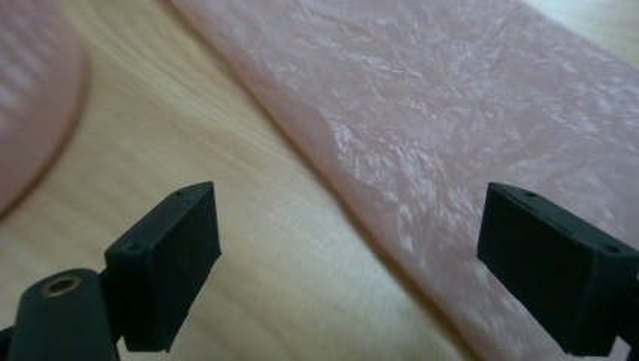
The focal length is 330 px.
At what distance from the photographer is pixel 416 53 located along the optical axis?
16.7 centimetres

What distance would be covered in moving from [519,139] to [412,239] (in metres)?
0.070

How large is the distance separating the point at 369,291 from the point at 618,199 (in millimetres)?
100

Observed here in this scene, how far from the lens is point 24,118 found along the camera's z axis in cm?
12.9

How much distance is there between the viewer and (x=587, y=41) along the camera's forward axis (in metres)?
0.156

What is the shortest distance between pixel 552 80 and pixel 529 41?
0.025 m

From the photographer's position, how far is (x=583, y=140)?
0.138 m

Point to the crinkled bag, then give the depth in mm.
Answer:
(452, 128), 147 mm

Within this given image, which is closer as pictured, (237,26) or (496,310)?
(496,310)

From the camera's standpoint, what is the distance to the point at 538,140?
142 millimetres

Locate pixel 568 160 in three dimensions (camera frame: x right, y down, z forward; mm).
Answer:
(104, -8, 135)

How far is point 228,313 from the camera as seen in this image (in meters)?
0.119

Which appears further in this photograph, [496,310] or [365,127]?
[365,127]

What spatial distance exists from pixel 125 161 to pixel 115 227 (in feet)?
0.102

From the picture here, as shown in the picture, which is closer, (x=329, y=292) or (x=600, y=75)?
(x=329, y=292)

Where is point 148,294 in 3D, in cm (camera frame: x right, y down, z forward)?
(-3.3, 2.2, 6.4)

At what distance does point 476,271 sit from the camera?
0.381ft

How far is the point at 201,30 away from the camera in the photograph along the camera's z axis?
0.179 metres
